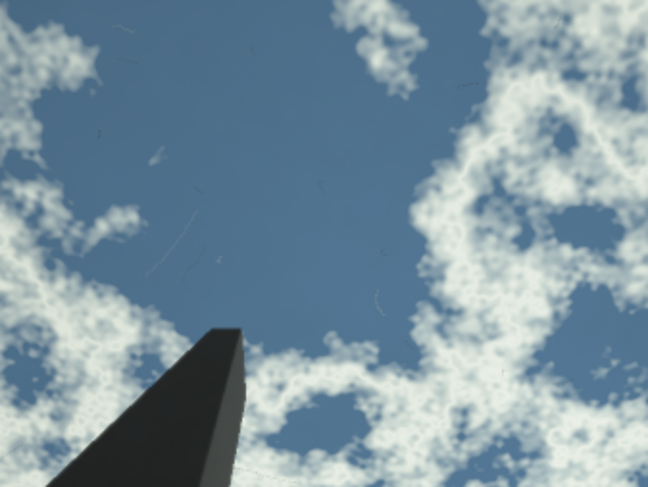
How far back from the lens is pixel (x=470, y=166), in centimetres?
25.5 cm

How far does pixel (x=125, y=260) lie from the point of view of this shot, in centimetres?
27.4 cm

Find the real distance, not the image one, between pixel (x=118, y=114) and pixel (x=93, y=58). Measure in centimetres.
1.9 cm

Of pixel (x=93, y=58) and pixel (x=52, y=393), which is a longer way from the camera?
pixel (x=52, y=393)

what depth is pixel (x=487, y=330) at
Measure in centimetres.
27.8 cm

depth from camera for pixel (x=118, y=114)
Measure in centimetres.
25.4 cm

Estimate, in the real 3D scene, the distance from pixel (x=470, y=166) to pixel (x=274, y=49). Measure in centimetres.
7.3 cm

